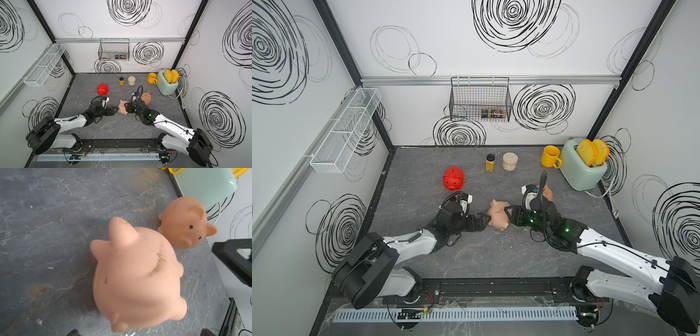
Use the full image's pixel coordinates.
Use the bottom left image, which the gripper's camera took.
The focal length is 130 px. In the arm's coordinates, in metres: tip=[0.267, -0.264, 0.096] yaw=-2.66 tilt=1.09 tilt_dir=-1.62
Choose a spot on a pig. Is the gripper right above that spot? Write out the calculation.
Pig: at (135, 277)
Going straight down, the gripper lands at: (109, 329)
Gap right in the picture ≈ -0.002 m
Gap up in the picture ≈ 0.039 m
Picture right, in the arm's axes = (cos(yaw), sin(yaw)) = (cos(-2.66), sin(-2.66)) = (-0.886, -0.463)
Picture up, in the arm's axes = (-sin(yaw), cos(yaw)) = (0.463, -0.886)
Move = gap right · picture right + gap up · picture up = -0.002 · (-0.886, -0.463) + 0.039 · (0.463, -0.886) = (0.020, -0.034) m
Goal = tip + move = (0.267, -0.264) + (0.020, -0.034) = (0.287, -0.298) m
Length of the move = √(0.020² + (-0.034)²) = 0.039 m
Lined up (within 0.02 m)? 0.039 ≥ 0.02, so no
